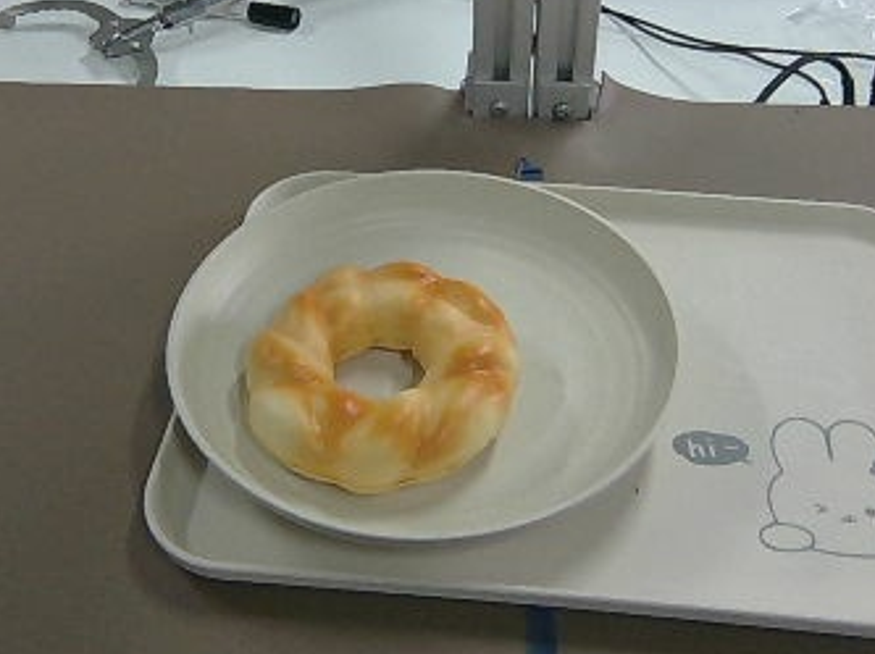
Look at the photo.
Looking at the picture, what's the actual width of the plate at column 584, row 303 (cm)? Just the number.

19.5

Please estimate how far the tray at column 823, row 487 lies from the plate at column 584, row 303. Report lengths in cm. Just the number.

12.0

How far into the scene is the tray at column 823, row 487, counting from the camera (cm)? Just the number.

45.0

